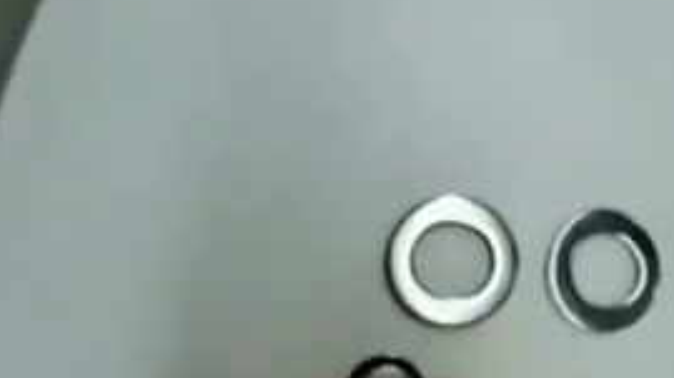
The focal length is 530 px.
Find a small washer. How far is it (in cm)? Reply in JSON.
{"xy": [464, 214], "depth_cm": 14.3}
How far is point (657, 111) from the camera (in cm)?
15.4
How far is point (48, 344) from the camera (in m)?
0.131
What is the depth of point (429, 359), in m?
0.130
